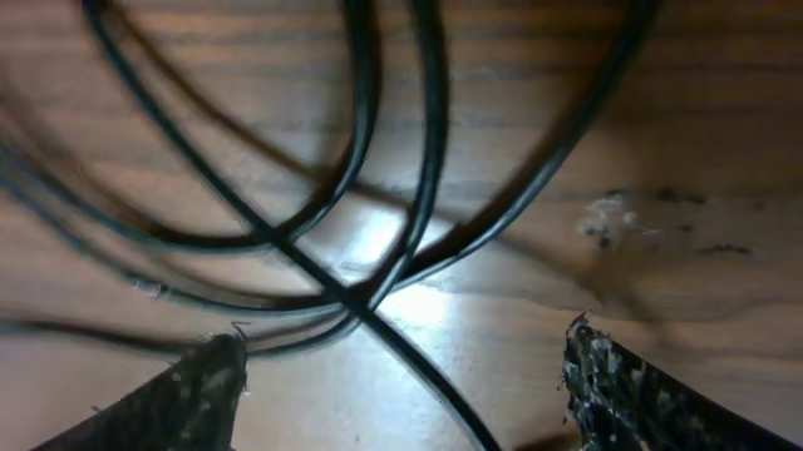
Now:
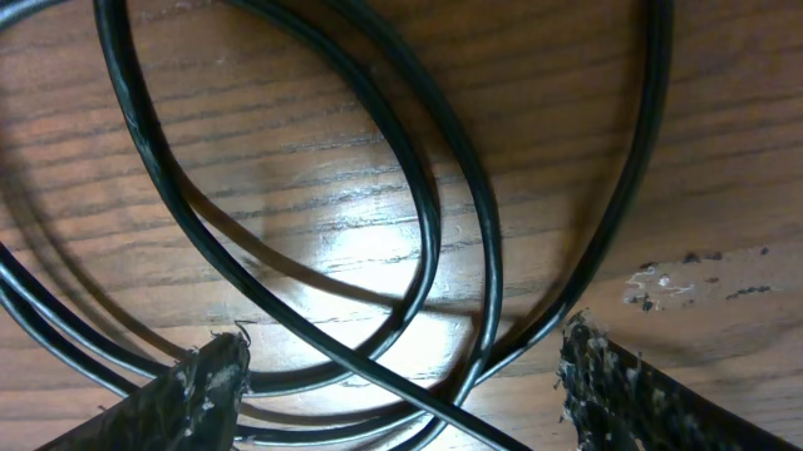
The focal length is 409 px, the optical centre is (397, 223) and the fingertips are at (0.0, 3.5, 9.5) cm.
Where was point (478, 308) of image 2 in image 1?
[412, 202]
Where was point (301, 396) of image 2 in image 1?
[222, 264]
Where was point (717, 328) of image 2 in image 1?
[677, 285]
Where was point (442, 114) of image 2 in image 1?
out of view
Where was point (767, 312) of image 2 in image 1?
[740, 279]
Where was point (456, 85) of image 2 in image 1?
out of view
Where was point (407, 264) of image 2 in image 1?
[340, 136]
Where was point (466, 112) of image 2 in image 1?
out of view
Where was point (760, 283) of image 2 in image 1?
[742, 243]
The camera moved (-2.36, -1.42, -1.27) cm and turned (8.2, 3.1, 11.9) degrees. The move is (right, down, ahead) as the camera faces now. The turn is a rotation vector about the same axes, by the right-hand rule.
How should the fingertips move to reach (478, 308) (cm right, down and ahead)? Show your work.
Match in image 1: (412, 202)
Lens distortion: small
Without the rotation = (412, 202) rotated by (-8.2, -3.1, -11.9) degrees = (391, 260)
Shift in x = 391 - 478 = -87 px
Pixels from centre = 391 - 397 = -6 px
Depth = (focal length * move right - pixels from centre * move ahead) / shift = (409 * (-2.36) - (-6) * (-1.27)) / (-87) = (-965.24 - 7.62) / (-87) = -972.86 / (-87) = 11.2 cm
Right of the camera = (x - centre x) * depth / focal length = (478 - 397) * 11.2 / 409 = 2.2 cm
Down from the camera = (y - centre y) * depth / focal length = (308 - 223) * 11.2 / 409 = 2.3 cm
Offset = (right, down, depth) - fingertips = (2.2, 2.3, 11.2) - (0.0, 3.5, 9.5) = (2.2, -1.2, 1.7) cm
Is that point where the fingertips would close? no
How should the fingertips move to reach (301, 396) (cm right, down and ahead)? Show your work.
Match in image 1: (222, 264)
Lens distortion: small
Without the rotation = (222, 264) rotated by (-8.2, -3.1, -11.9) degrees = (208, 366)
Shift in x = 208 - 301 = -93 px
Pixels from centre = 208 - 397 = -189 px
Depth = (focal length * move right - pixels from centre * move ahead) / shift = (409 * (-2.36) - (-189) * (-1.27)) / (-93) = (-965.24 - 240.03) / (-93) = -1205.27 / (-93) = 13.0 cm
Right of the camera = (x - centre x) * depth / focal length = (301 - 397) * 13.0 / 409 = -3.1 cm
Down from the camera = (y - centre y) * depth / focal length = (396 - 223) * 13.0 / 409 = 5.5 cm
Offset = (right, down, depth) - fingertips = (-3.1, 5.5, 13.0) - (0.0, 3.5, 9.5) = (-3.1, 2.0, 3.5) cm
Is that point where the fingertips would close? no
